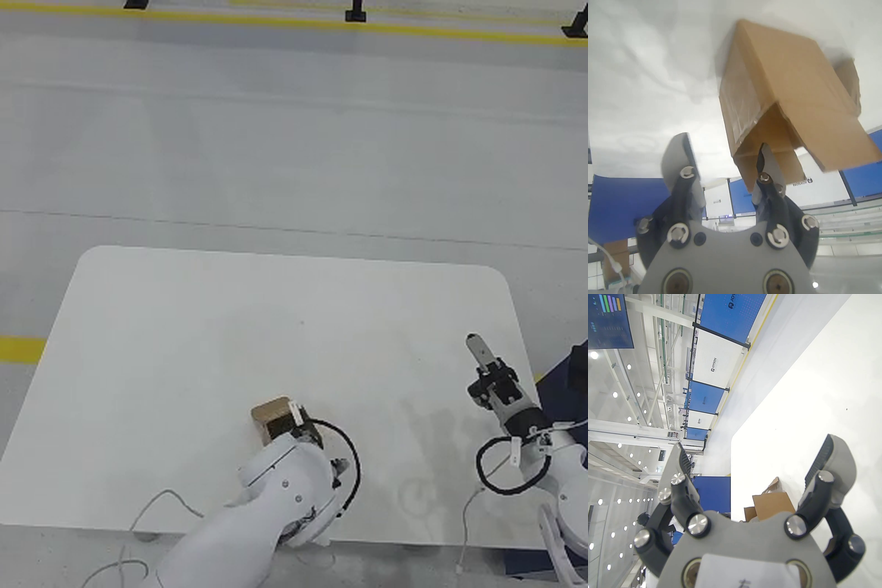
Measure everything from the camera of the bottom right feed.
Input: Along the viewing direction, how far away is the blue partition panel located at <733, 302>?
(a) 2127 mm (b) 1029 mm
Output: (a)
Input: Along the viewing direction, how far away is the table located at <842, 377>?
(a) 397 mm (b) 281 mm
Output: (b)
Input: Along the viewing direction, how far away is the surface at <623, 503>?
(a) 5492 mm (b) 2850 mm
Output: (a)
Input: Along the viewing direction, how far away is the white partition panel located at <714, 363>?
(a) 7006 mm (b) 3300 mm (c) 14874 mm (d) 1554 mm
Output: (b)
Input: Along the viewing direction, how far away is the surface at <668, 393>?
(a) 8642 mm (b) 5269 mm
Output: (b)
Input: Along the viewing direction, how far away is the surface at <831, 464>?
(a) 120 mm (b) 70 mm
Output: (b)
